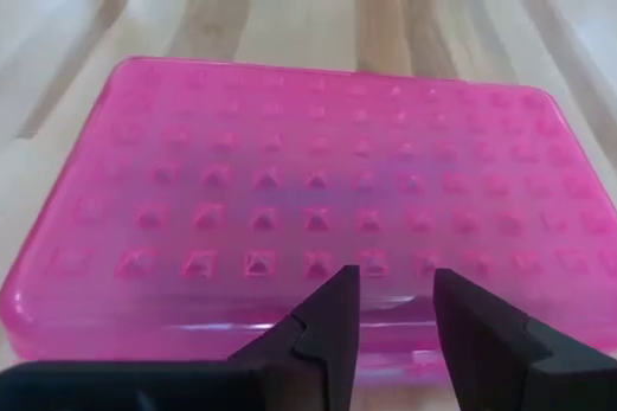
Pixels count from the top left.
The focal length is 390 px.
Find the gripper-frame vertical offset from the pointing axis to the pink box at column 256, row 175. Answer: up 2.2 centimetres
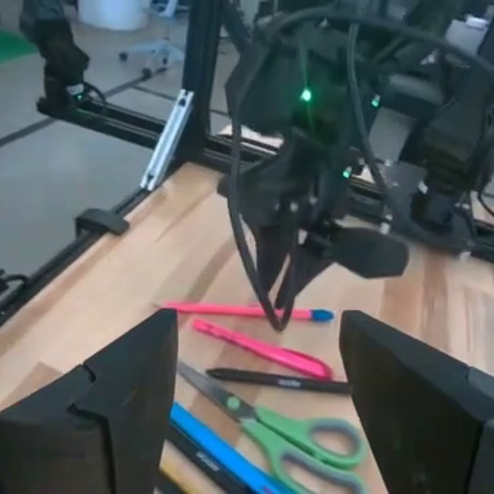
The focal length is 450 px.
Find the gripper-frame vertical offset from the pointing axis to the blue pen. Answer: down 19.7 centimetres
